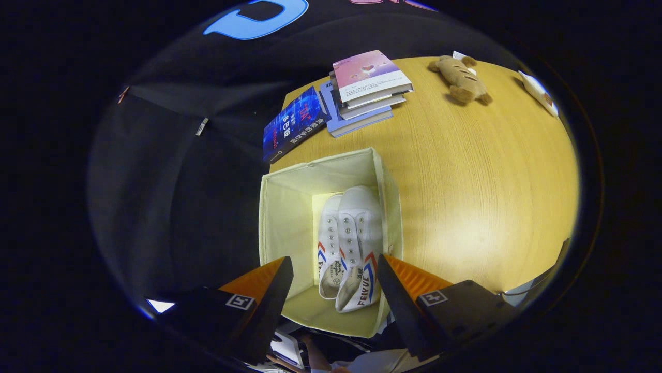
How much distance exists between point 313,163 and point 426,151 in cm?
24.9

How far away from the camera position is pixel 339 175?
0.271m

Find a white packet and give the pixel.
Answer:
(540, 92)

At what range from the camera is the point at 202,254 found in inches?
22.55

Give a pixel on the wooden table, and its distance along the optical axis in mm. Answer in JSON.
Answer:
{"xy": [476, 171], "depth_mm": 251}

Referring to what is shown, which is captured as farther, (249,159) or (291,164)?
(249,159)

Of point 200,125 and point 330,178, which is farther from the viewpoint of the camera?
point 200,125

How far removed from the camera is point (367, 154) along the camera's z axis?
0.194 metres

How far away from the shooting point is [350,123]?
38.3 cm

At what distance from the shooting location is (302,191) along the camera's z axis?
1.210ft

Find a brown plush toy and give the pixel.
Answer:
(460, 77)

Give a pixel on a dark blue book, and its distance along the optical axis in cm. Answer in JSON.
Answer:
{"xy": [292, 129], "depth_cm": 44.6}

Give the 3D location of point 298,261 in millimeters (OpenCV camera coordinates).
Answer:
(-82, 169, 336)

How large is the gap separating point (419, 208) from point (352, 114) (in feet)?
0.942

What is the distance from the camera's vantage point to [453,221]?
10.34 inches

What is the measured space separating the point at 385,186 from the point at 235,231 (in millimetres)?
835

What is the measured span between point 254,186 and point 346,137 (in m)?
0.660

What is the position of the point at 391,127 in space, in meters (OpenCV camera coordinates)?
(0.134, -0.186, 0.372)

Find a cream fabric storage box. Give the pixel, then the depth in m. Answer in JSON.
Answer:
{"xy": [290, 207], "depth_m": 0.333}

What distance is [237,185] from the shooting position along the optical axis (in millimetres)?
784

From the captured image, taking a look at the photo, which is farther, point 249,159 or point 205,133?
point 249,159

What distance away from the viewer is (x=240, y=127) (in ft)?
2.586
